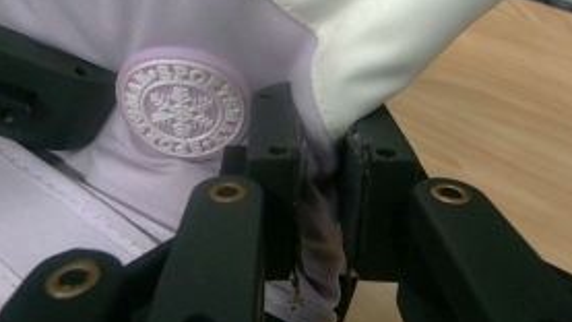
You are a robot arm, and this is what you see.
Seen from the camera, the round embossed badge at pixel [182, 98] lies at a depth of 9cm.
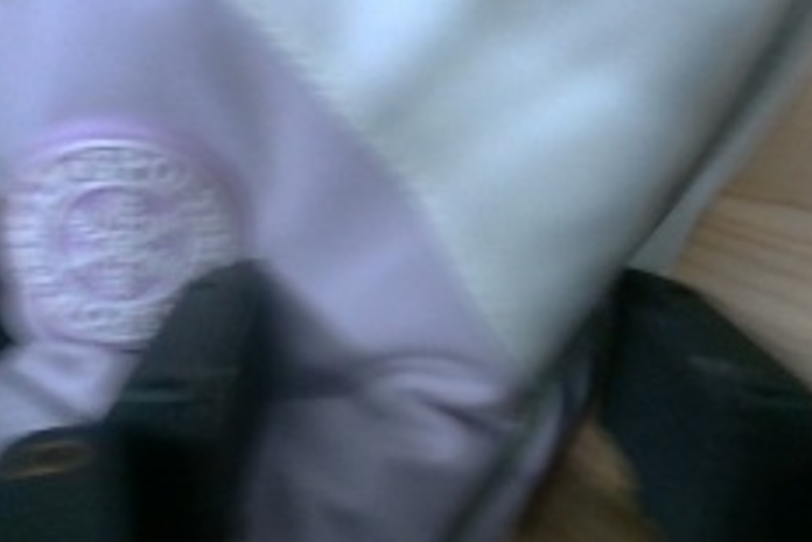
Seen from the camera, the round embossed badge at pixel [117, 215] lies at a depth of 9cm.
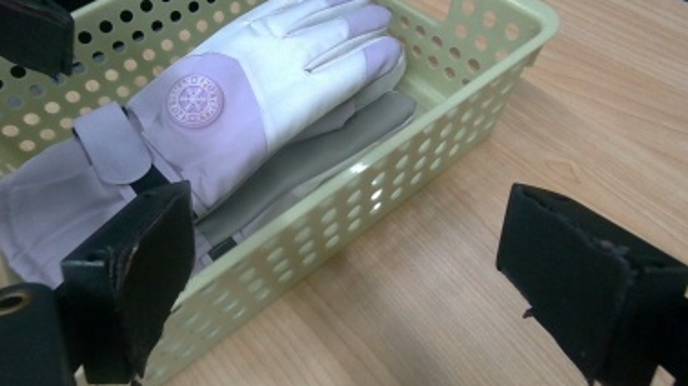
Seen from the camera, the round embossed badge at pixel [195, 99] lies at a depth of 21cm.
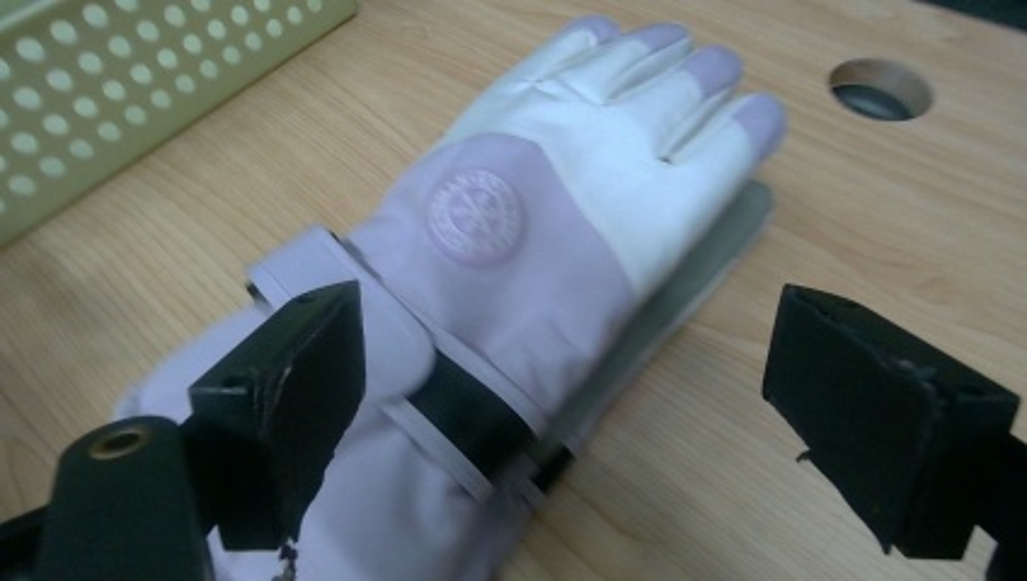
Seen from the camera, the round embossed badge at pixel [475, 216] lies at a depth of 15cm.
